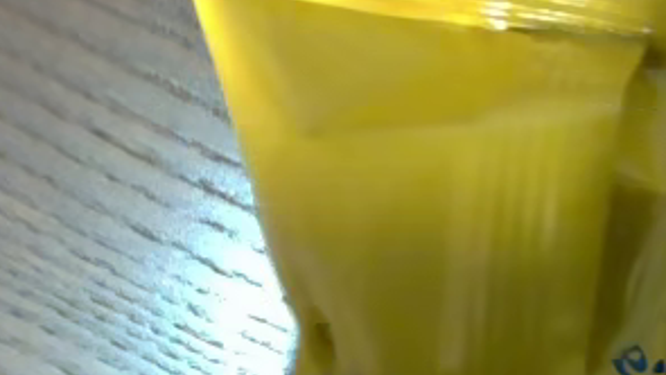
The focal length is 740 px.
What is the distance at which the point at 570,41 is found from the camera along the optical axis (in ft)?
0.219

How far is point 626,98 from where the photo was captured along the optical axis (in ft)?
0.215

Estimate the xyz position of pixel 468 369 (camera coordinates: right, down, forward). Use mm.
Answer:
(12, 16, 65)

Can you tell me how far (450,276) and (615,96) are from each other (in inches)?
0.89

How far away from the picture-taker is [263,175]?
0.246ft

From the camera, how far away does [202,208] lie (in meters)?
0.100

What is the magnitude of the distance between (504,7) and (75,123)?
0.197 feet

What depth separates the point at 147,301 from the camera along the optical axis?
10.6 cm

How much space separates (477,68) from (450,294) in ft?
0.069

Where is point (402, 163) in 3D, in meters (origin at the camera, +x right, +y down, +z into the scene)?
(0.007, -0.002, 0.068)

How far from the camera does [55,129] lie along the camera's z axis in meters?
0.103

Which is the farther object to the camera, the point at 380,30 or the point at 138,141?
the point at 138,141

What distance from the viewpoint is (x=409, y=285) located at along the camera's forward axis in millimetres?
67

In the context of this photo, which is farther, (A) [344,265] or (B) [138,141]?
(B) [138,141]

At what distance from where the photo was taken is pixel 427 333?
6.6 cm

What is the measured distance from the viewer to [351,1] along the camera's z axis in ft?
0.237

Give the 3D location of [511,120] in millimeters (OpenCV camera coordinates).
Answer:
(16, -6, 65)

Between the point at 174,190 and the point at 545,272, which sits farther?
the point at 174,190

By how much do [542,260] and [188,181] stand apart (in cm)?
5.2

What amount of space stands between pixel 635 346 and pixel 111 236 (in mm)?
70
